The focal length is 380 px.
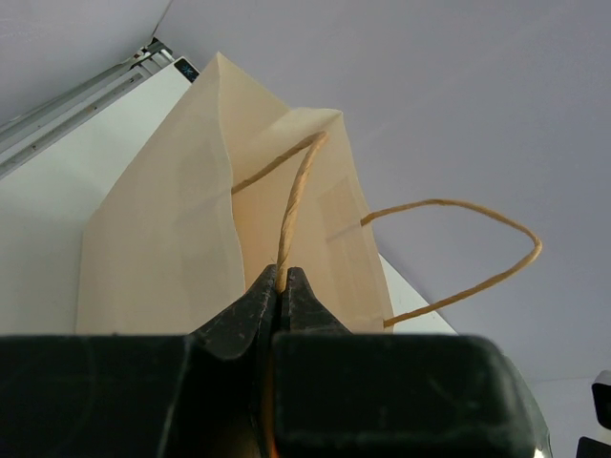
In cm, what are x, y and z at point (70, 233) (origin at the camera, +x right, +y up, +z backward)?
(-26.1, -0.1, -42.5)

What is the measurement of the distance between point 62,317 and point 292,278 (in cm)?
36.6

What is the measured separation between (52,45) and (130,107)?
5.88 inches

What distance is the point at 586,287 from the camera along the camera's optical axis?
728 millimetres

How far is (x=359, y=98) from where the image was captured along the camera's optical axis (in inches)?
23.85

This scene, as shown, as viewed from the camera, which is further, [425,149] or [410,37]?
[425,149]

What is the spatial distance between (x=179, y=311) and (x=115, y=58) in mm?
514

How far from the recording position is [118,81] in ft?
1.86

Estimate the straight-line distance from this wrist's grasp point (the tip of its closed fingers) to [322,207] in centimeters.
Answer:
14.5

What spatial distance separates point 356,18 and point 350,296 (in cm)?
44.0

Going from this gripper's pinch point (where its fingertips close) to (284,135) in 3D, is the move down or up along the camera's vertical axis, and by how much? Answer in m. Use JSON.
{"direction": "up", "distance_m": 0.091}

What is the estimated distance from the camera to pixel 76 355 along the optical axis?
0.03 m

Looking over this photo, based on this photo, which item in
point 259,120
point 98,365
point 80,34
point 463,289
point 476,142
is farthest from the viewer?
point 463,289

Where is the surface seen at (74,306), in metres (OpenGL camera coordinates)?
(-0.241, -0.080, -0.400)

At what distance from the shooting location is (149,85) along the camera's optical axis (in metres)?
0.58

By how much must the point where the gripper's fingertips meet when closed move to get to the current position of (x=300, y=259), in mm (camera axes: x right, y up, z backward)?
(7, -4, -141)

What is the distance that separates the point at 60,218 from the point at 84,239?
3.9 centimetres

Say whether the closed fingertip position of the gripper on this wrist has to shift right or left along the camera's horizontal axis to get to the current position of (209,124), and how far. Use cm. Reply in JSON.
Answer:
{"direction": "left", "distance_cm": 4.7}

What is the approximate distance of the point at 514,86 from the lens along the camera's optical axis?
20.73 inches

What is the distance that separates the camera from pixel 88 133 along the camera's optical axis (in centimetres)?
48.6

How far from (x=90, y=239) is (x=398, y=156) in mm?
496

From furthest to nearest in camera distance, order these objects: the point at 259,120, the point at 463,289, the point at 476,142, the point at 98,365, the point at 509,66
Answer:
the point at 463,289 > the point at 476,142 > the point at 509,66 > the point at 259,120 > the point at 98,365

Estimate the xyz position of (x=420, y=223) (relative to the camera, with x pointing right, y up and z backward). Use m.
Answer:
(0.243, 0.018, -0.744)

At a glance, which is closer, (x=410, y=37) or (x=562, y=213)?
(x=410, y=37)

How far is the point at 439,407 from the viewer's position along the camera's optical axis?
30 mm

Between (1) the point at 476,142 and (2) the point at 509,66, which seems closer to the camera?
(2) the point at 509,66

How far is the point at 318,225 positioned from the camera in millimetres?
287
